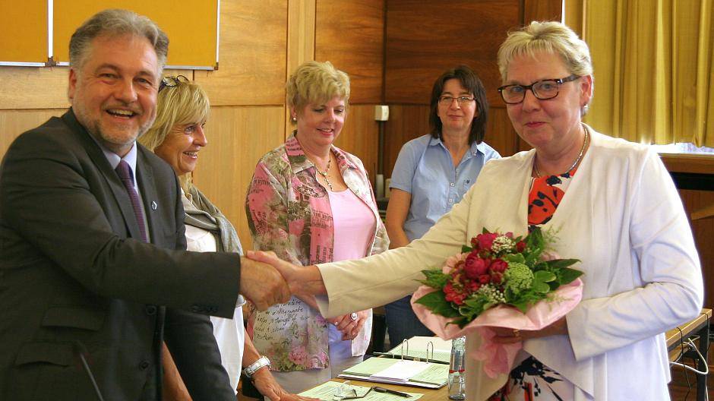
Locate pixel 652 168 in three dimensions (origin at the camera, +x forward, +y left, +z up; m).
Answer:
(1.99, -0.70, 0.07)

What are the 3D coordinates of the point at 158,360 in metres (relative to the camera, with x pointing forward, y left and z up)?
(1.84, 0.44, -0.35)

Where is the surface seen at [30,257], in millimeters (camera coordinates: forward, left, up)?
(1659, 647, -112)

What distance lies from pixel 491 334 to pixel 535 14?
4.81 metres

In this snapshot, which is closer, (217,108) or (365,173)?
(365,173)

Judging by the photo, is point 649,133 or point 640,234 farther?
point 649,133

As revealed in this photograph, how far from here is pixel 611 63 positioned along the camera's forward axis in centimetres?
627

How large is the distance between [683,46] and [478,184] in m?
4.37

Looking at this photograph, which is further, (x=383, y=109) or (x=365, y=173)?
(x=383, y=109)

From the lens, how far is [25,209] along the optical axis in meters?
1.65

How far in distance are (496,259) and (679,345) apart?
8.44ft

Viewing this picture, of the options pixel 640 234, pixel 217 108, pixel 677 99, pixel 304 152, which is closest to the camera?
pixel 640 234

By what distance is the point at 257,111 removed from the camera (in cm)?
523

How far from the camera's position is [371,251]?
349 centimetres

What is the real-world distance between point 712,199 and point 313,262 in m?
3.99

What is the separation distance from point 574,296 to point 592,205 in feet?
0.87

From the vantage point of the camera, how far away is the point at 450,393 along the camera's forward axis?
2.66m

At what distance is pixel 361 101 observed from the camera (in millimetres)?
6602

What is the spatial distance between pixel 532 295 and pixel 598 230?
289 millimetres

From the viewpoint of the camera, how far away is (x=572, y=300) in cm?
184

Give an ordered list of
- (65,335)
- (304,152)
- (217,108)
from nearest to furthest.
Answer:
(65,335) → (304,152) → (217,108)

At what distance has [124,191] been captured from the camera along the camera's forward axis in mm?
1817

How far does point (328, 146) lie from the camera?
3.50m
